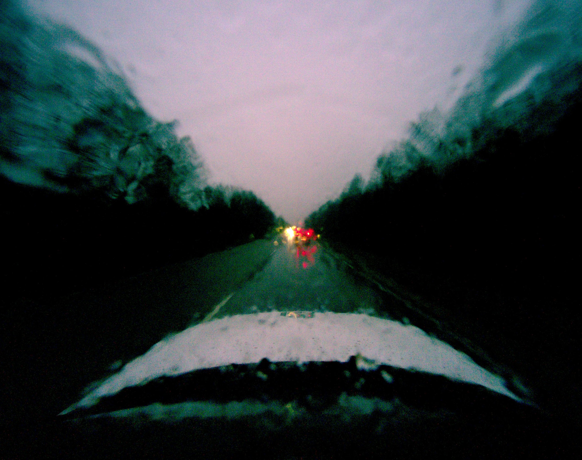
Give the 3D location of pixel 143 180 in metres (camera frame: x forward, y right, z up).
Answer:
(15.42, -10.71, 3.40)

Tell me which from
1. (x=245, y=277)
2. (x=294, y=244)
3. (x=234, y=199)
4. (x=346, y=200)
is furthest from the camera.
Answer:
(x=346, y=200)

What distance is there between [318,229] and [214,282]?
25518mm

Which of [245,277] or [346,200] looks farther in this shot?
[346,200]

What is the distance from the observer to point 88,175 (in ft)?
41.5

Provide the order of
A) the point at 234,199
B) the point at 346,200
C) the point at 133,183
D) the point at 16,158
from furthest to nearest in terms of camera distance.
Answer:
the point at 346,200, the point at 234,199, the point at 133,183, the point at 16,158

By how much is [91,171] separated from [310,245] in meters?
17.0

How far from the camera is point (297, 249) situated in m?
22.5

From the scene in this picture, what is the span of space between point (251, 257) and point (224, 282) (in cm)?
571

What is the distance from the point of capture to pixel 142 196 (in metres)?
14.9

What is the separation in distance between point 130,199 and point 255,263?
10.9 meters

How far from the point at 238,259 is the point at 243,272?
12.0ft

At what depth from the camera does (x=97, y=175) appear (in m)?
11.6

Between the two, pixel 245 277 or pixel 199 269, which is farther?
pixel 199 269

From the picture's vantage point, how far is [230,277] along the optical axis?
6999 mm

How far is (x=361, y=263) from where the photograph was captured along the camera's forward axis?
966cm

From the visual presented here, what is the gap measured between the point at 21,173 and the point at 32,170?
1.05 ft

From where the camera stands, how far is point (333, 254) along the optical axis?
517 inches

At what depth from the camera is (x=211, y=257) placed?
483 inches

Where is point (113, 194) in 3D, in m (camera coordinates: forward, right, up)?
(12.79, -10.69, 1.98)

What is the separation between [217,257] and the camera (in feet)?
40.6

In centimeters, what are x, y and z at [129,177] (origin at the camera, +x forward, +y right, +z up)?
(1450, -1101, 336)

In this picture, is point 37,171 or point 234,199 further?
point 234,199
